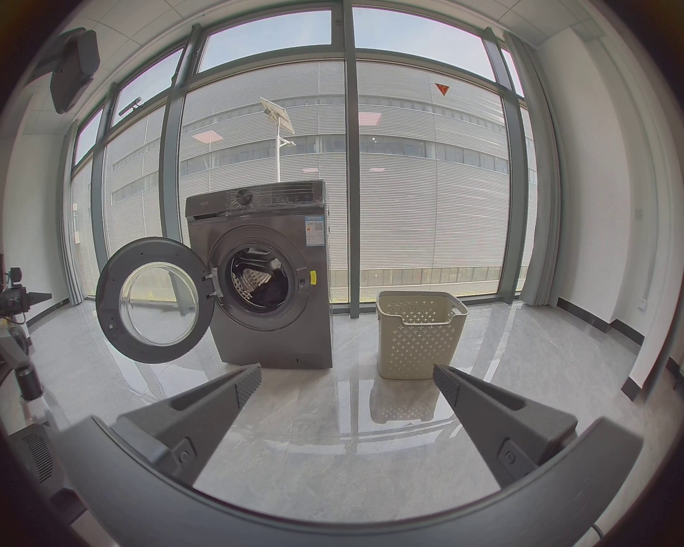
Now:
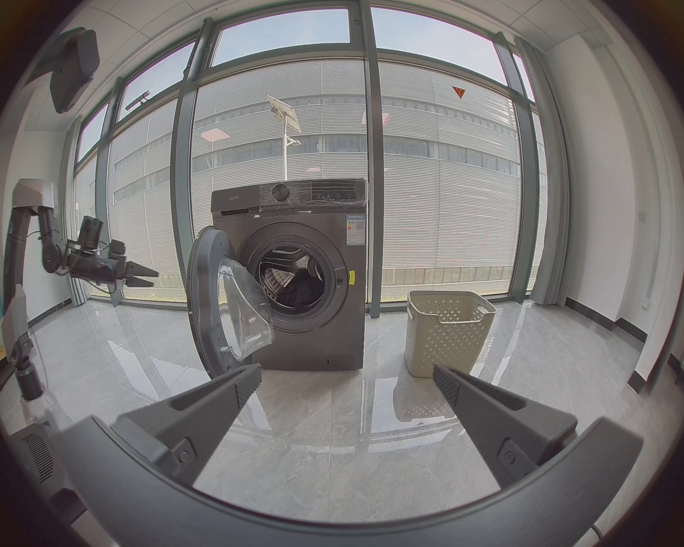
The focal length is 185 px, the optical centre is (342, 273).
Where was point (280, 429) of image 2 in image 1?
[246, 422]
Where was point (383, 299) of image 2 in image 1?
[367, 299]
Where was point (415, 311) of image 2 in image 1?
[379, 312]
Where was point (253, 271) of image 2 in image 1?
[222, 272]
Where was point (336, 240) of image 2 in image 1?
[296, 241]
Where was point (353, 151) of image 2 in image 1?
[331, 152]
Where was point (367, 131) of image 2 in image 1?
[345, 132]
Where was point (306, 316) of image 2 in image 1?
[273, 315]
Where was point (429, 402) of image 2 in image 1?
[396, 404]
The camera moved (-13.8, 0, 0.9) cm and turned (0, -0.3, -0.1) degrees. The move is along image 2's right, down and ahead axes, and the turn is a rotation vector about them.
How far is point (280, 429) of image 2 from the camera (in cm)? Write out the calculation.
Same point in image 1: (246, 422)
Lens distortion: too large to triangulate
Depth by eye ≈ 51.9 cm
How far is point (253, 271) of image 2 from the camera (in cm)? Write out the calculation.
Same point in image 1: (222, 272)
Lens distortion: too large to triangulate
Depth by eye ≈ 66.5 cm
